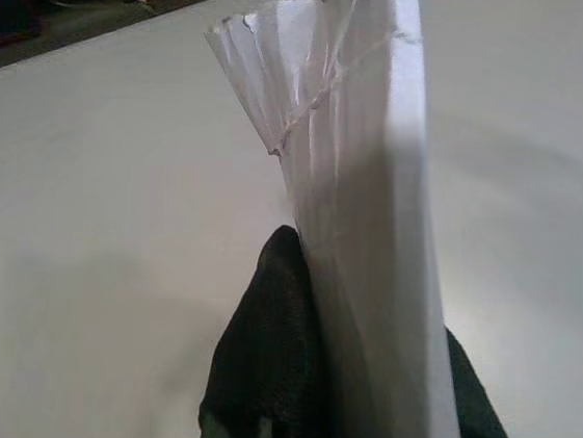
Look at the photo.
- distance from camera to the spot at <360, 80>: 6.2 cm.
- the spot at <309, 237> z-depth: 7.3 cm.
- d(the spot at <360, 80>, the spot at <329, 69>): 1.0 cm.
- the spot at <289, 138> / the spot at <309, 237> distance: 2.6 cm.
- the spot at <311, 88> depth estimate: 7.9 cm.
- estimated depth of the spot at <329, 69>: 7.0 cm.
